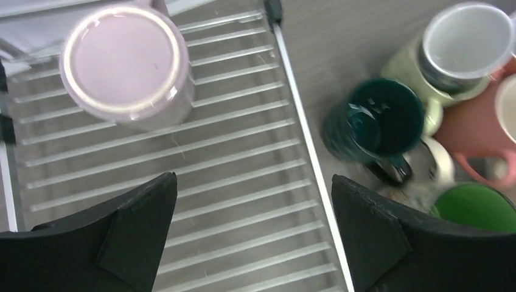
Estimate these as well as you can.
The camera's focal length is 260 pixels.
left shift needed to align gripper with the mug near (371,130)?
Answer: No
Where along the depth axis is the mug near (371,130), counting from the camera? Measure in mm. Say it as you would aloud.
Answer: Three hundred forty-seven millimetres
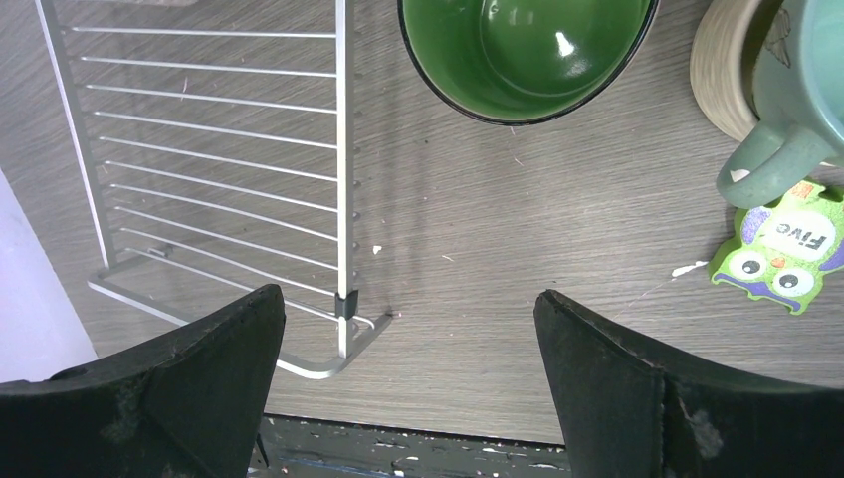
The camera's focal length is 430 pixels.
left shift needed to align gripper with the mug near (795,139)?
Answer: No
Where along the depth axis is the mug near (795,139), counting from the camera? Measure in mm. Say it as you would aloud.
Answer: One hundred twenty-eight millimetres
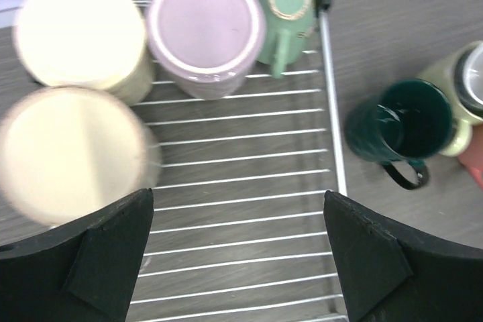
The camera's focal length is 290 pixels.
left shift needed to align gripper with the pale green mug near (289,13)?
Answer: No
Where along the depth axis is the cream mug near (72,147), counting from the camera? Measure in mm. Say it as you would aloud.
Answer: Two hundred two millimetres
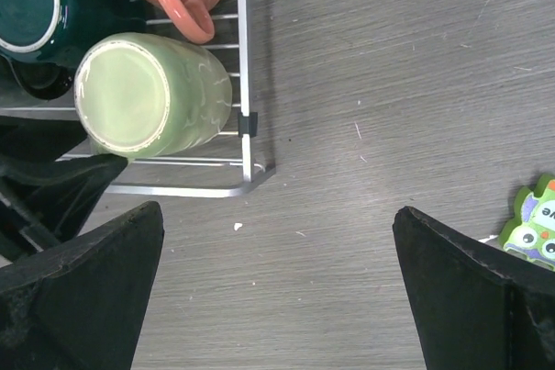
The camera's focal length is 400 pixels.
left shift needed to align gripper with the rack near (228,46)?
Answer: Yes
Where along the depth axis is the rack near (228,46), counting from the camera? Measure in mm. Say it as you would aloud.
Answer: Three hundred twenty-three millimetres
